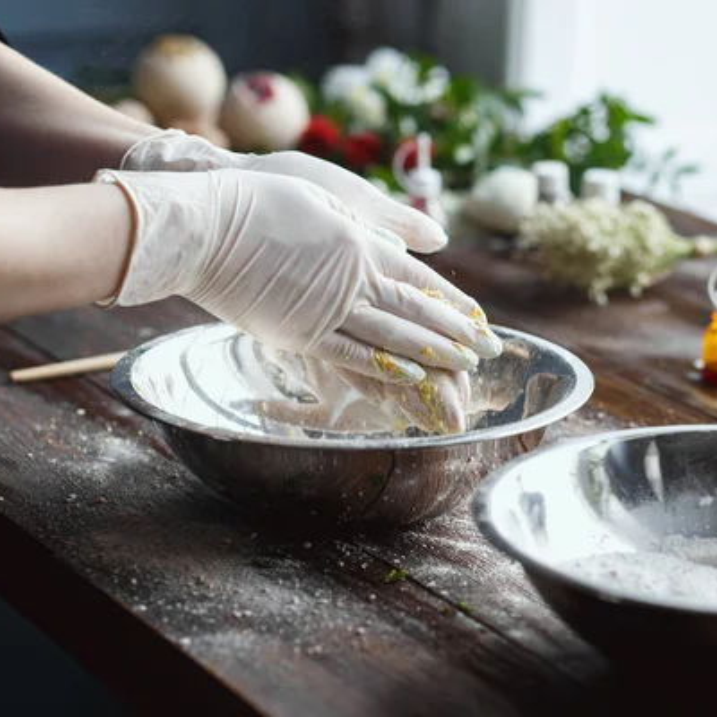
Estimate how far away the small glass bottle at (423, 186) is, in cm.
207.4
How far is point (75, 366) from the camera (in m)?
1.590
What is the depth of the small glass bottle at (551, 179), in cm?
207.6
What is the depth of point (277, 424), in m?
1.171
